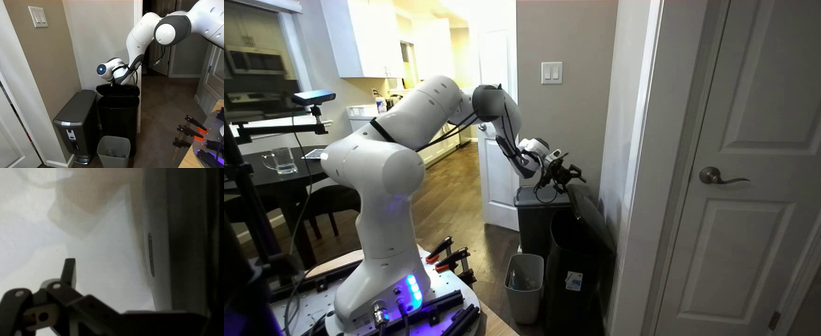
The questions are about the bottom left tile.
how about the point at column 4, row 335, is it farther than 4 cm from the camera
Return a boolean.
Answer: True
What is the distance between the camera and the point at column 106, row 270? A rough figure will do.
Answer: About 38 cm.
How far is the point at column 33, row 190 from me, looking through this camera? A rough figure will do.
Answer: About 27 cm.
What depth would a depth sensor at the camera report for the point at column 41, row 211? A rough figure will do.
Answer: About 28 cm.
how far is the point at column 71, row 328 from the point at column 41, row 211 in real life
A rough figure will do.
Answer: About 22 cm.
